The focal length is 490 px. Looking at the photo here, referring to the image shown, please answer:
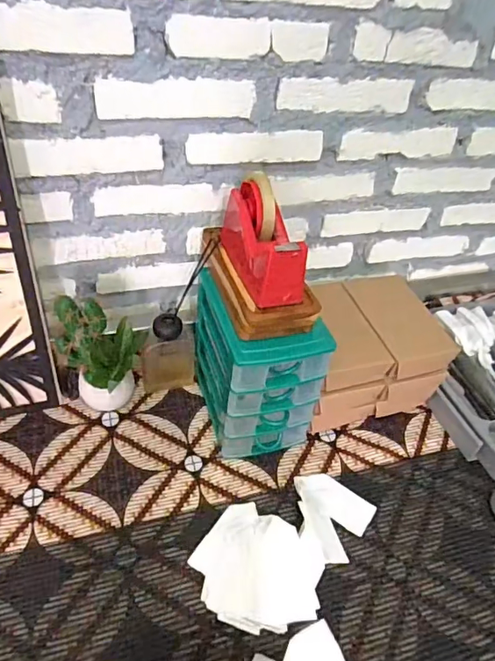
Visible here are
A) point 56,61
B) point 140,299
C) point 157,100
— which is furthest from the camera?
point 140,299

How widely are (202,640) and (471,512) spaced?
1.323ft

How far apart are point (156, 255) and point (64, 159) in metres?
0.188

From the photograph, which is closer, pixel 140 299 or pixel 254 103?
pixel 254 103

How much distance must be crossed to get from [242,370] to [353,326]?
10.29 inches

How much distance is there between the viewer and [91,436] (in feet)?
2.400

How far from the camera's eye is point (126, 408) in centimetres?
77.8

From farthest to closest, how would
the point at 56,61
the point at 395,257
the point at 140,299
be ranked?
the point at 395,257 → the point at 140,299 → the point at 56,61

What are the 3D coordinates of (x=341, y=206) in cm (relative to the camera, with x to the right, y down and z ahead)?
(14.8, -19.5, 77.6)

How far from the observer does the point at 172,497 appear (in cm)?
67.0

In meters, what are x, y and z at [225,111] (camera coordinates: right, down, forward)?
(-0.027, -0.275, 0.621)

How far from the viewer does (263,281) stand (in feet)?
1.902

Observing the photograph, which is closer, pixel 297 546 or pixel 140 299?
pixel 297 546

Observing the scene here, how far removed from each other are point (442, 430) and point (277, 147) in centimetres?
51.0

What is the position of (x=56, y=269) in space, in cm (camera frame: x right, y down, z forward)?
(-26.8, -8.6, 69.5)

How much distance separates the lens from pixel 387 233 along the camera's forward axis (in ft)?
2.791

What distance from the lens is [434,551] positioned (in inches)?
25.64

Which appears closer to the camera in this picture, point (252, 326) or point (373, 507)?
point (252, 326)

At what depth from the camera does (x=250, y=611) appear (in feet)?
1.827

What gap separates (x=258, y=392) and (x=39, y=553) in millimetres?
329

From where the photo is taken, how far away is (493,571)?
2.068 ft

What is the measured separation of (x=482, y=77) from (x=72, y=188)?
0.594m

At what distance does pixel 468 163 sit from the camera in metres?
0.806
